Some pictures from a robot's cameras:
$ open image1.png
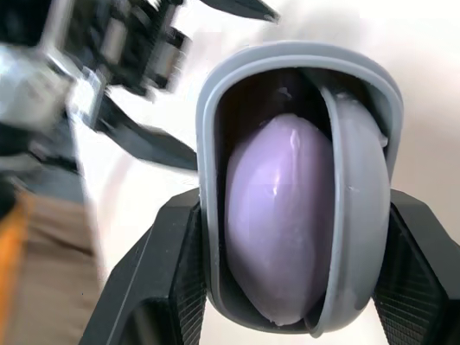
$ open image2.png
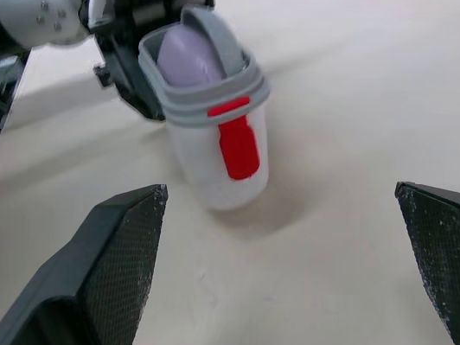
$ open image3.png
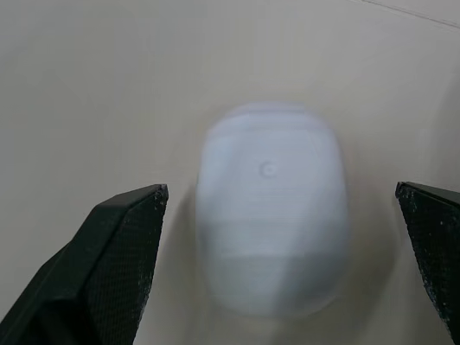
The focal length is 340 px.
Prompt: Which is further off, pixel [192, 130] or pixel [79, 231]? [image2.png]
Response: Between pixel [192, 130] and pixel [79, 231], the greater distance from the camera belongs to pixel [192, 130].

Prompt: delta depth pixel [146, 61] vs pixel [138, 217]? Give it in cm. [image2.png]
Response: Along the depth axis, pixel [146, 61] lies beyond pixel [138, 217] by 8 cm.

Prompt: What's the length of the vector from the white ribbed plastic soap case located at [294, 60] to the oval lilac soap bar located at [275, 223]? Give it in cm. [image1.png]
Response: Straight-line distance, the white ribbed plastic soap case located at [294, 60] to the oval lilac soap bar located at [275, 223]: 3 cm.

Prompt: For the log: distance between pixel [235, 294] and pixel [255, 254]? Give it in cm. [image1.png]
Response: A string stretched from pixel [235, 294] to pixel [255, 254] would measure 2 cm.

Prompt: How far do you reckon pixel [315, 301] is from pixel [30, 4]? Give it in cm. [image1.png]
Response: Going straight from pixel [315, 301] to pixel [30, 4] covers 17 cm.

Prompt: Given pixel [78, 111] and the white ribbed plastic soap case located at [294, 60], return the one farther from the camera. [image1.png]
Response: Between pixel [78, 111] and the white ribbed plastic soap case located at [294, 60], the greater distance from the camera belongs to pixel [78, 111].

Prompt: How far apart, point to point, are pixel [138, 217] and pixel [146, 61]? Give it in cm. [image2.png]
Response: Pixel [138, 217] and pixel [146, 61] sit about 11 cm from each other.

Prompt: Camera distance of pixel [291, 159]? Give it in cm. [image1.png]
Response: Measured from the camera, pixel [291, 159] is 6 cm away.

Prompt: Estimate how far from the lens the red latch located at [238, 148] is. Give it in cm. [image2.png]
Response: The depth of the red latch located at [238, 148] is 15 cm.

